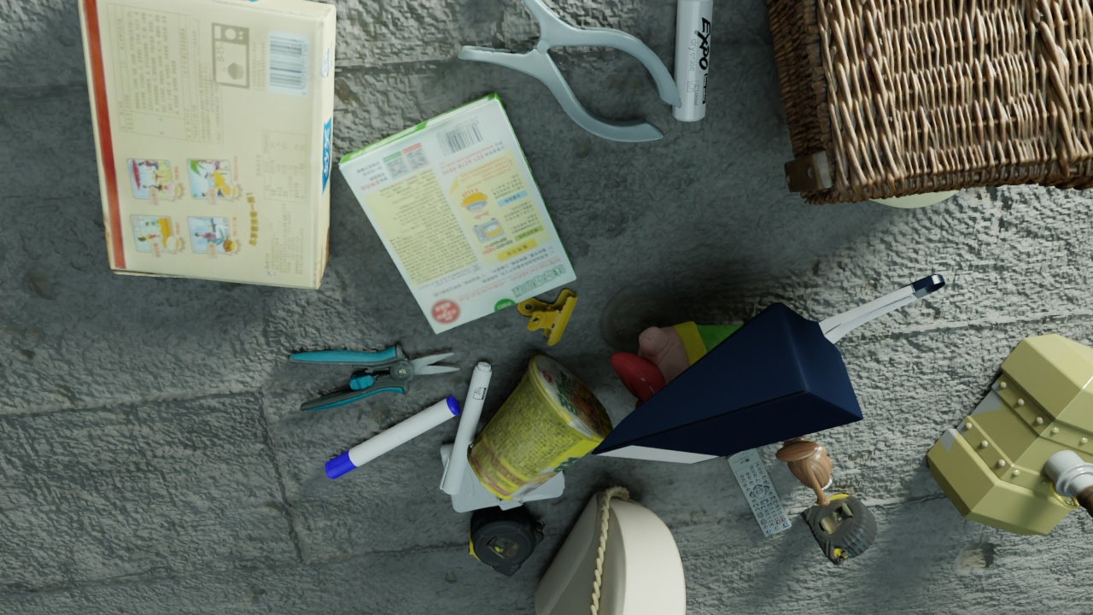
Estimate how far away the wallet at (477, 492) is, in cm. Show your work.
Opposite edges: (439, 455), (565, 488)
Actual size ≈ 12.7 cm
Size in the image = √((565 - 439)² + (488 - 455)²) = 130 px
Focal length ≈ 780 px
Distance = focal length · actual size / size in the image = 780 · 12.7 / 130 = 76.2 cm
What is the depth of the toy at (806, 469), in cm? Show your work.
Opposite edges: (780, 448), (828, 503)
Actual size ≈ 7.3 cm
Size in the image = √((828 - 780)² + (503 - 448)²) = 73 px
Distance = focal length · actual size / size in the image = 780 · 7.3 / 73 = 78.0 cm
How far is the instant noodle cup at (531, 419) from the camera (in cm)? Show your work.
Opposite edges: (582, 382), (485, 488)
Actual size ≈ 12.7 cm
Size in the image = √((582 - 485)² + (488 - 382)²) = 144 px
Distance = focal length · actual size / size in the image = 780 · 12.7 / 144 = 68.8 cm
